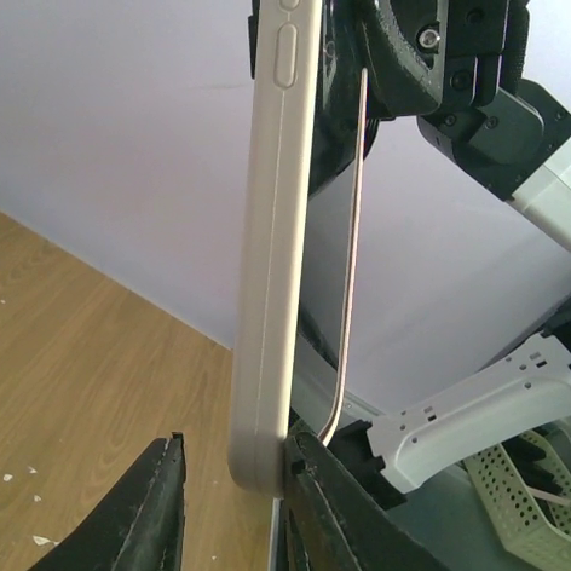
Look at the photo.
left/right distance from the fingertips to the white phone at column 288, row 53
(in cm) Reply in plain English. For the white phone at column 288, row 53: 1 centimetre right.
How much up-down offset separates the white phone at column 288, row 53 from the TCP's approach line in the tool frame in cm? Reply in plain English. Moving 7 centimetres up aligns it.
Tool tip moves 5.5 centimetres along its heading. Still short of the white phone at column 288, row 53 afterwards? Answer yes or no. no
